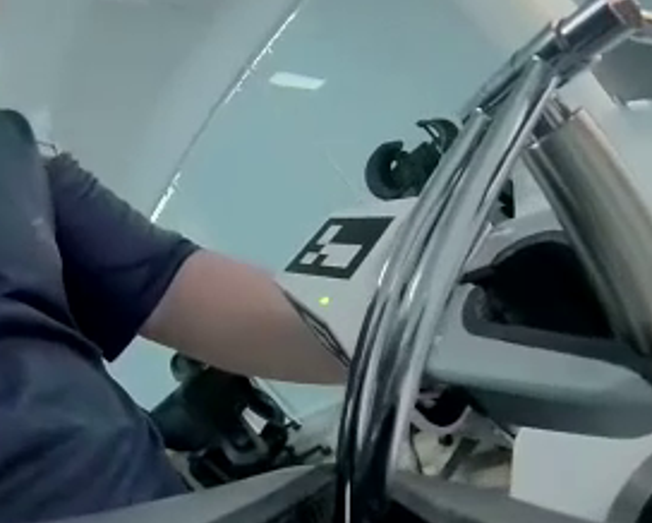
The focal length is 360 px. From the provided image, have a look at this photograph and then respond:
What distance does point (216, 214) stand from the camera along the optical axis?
2.86m

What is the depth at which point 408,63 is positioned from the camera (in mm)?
1871

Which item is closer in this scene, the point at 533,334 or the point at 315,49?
the point at 533,334

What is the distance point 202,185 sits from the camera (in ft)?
9.26

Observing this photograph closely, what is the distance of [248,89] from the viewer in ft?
7.76

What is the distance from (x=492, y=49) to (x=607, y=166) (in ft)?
6.79

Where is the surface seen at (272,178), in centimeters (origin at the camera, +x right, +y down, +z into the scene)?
(-37.9, -57.9, 251.1)

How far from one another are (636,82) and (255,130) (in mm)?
2176

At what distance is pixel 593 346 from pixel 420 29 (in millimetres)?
2173

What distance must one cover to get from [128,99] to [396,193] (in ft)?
8.53

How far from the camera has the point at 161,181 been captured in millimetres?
2949

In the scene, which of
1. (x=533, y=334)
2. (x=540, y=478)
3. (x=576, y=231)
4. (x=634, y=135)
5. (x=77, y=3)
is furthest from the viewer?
(x=77, y=3)

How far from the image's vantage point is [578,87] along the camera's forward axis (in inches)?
58.57

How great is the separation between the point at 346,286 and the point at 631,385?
12.0 cm

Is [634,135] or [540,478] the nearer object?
[540,478]

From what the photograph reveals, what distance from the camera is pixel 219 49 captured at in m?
2.36

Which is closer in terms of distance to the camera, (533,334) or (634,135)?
(533,334)

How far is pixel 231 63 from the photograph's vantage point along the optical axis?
2.36m

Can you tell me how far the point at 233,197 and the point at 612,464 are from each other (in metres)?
2.75

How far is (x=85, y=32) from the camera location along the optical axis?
7.231 ft

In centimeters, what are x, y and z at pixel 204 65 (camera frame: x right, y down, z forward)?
(-88.9, -142.4, 244.8)

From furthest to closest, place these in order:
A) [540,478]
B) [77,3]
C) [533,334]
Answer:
[77,3], [540,478], [533,334]

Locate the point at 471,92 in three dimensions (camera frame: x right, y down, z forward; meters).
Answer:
(0.762, -0.921, 1.772)
